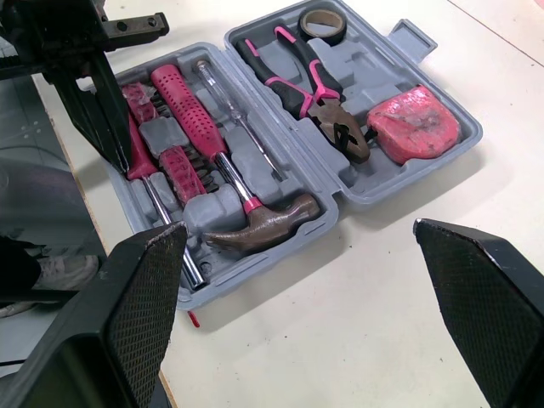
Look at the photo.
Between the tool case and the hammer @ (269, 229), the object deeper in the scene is the tool case.
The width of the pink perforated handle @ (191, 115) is 2.2 centimeters.
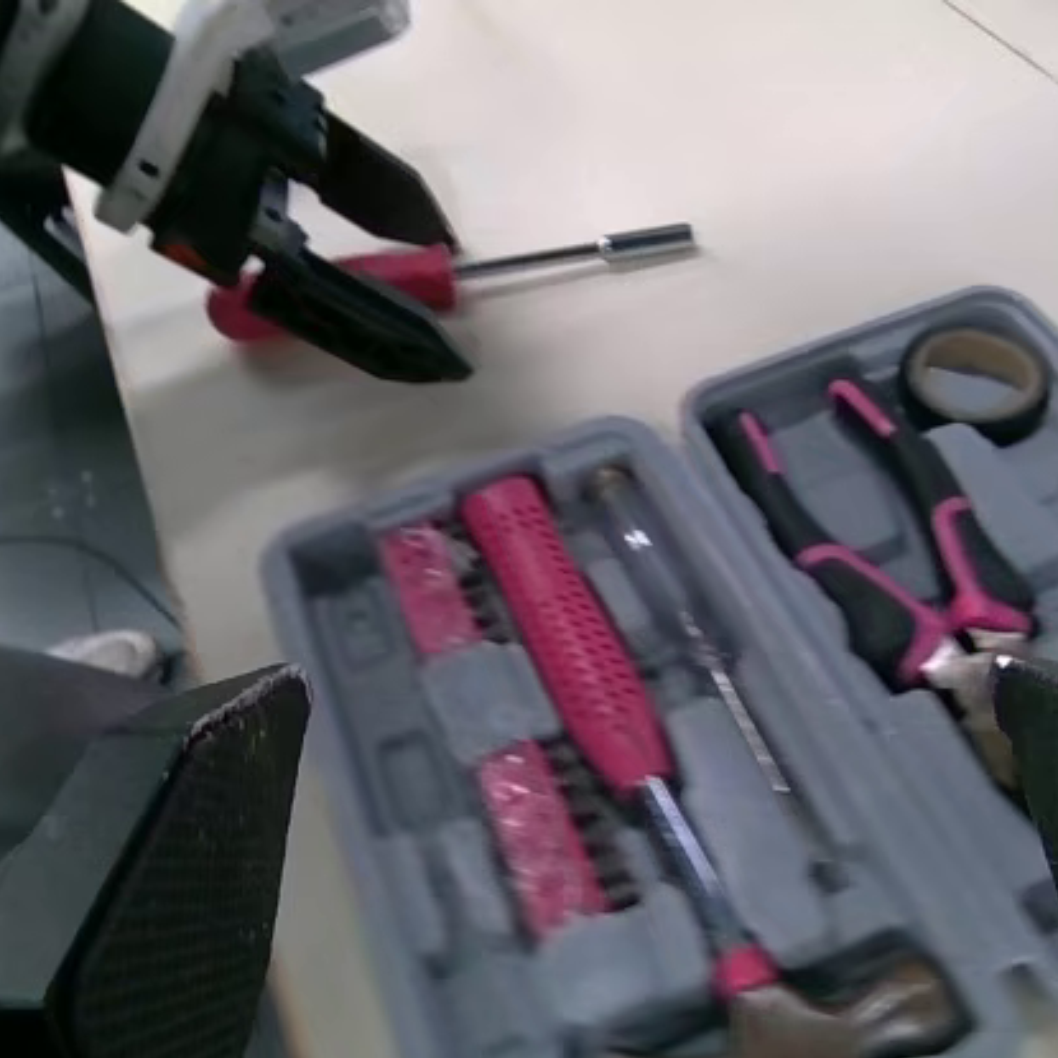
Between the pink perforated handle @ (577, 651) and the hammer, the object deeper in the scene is the pink perforated handle.
